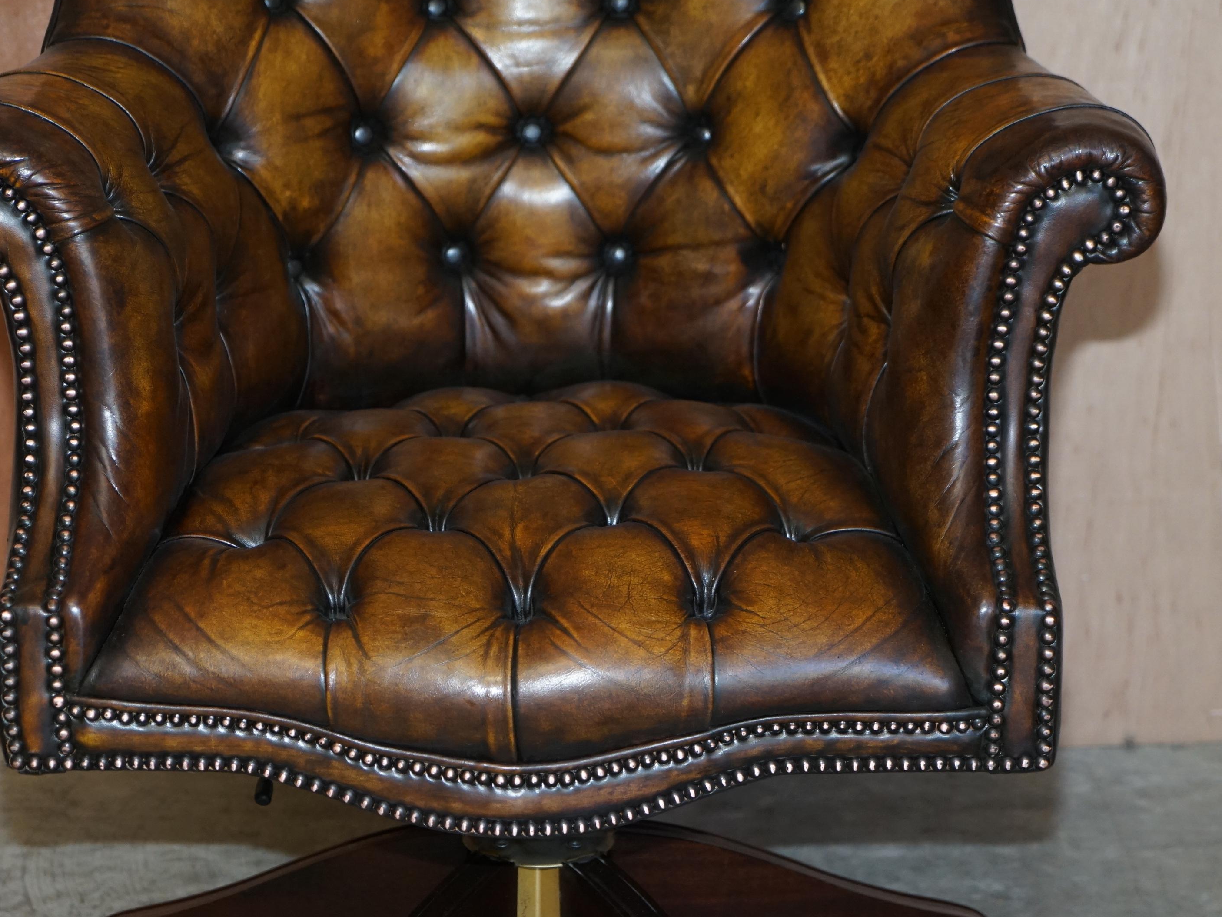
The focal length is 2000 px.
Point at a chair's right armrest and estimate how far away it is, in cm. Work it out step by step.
Position in the image: (100, 332)
Endpoints: (55, 767), (111, 46)
Apparent size = sqrt((111 - 55)**2 + (767 - 46)**2) = 723 px
True size ~ 43.2 cm
Depth = focal length * true size / apparent size = 2000 * 43.2 / 723 = 119.5 cm
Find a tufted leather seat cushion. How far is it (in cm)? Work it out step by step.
Position in the image: (533, 575)
Endpoints: (134, 588), (911, 575)
Apparent size = sqrt((911 - 134)**2 + (588 - 575)**2) = 777 px
True size ~ 46.1 cm
Depth = focal length * true size / apparent size = 2000 * 46.1 / 777 = 118.7 cm
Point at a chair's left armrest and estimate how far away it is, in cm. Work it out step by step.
Position in the image: (992, 345)
Endpoints: (992, 752), (1004, 48)
Apparent size = sqrt((1004 - 992)**2 + (752 - 48)**2) = 704 px
True size ~ 41.7 cm
Depth = focal length * true size / apparent size = 2000 * 41.7 / 704 = 118.5 cm
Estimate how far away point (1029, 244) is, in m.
1.162
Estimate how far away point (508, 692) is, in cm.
113.5
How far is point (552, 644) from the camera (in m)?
1.146
